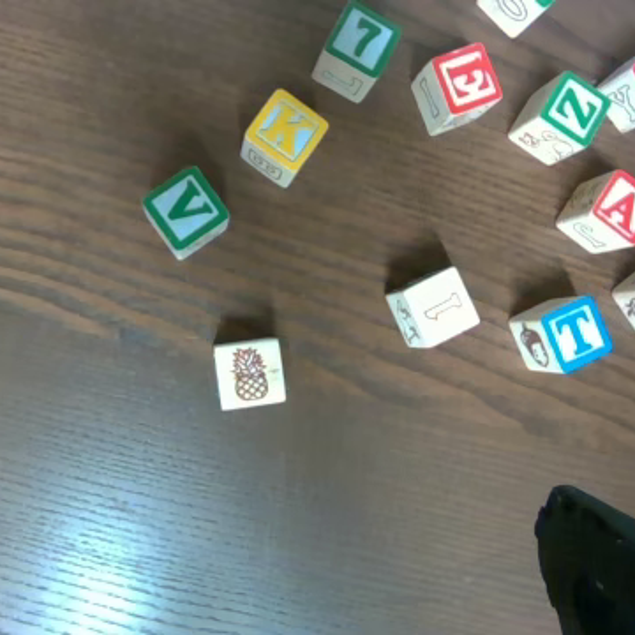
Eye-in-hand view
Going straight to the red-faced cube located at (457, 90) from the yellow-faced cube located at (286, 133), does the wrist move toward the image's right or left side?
right
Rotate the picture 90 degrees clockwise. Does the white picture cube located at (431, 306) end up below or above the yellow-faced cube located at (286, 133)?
below
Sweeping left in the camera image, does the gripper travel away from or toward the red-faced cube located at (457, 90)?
away from
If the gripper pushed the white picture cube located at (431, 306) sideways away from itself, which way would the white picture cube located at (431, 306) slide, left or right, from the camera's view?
right
